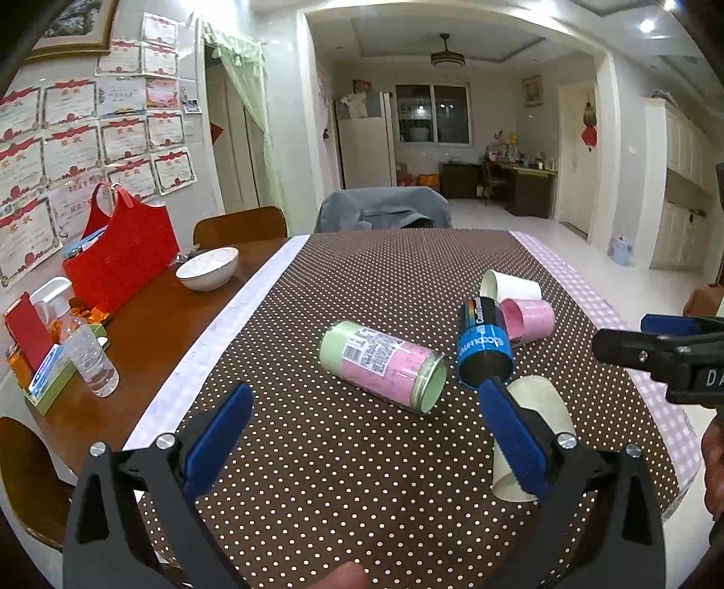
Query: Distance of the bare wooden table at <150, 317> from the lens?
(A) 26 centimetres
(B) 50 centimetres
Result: B
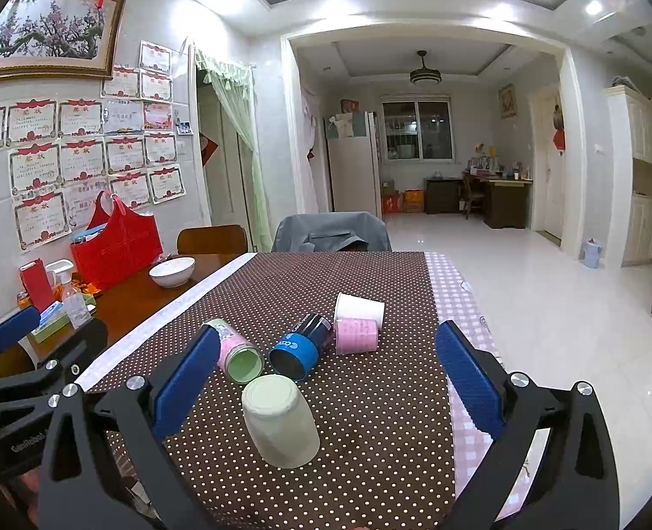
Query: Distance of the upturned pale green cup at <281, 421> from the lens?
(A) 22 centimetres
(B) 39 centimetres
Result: A
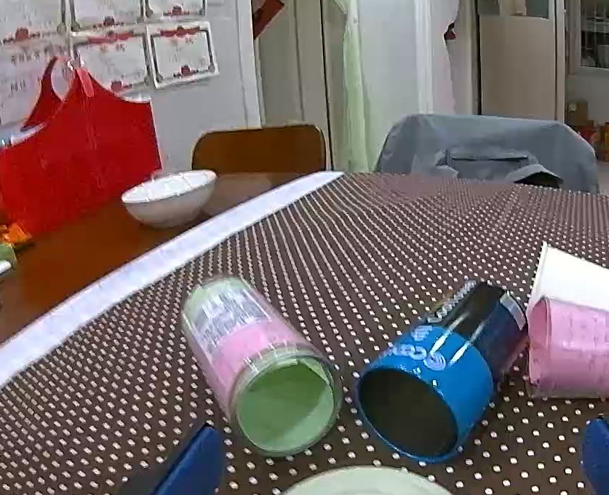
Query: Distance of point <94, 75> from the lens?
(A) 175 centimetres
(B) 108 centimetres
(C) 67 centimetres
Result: B
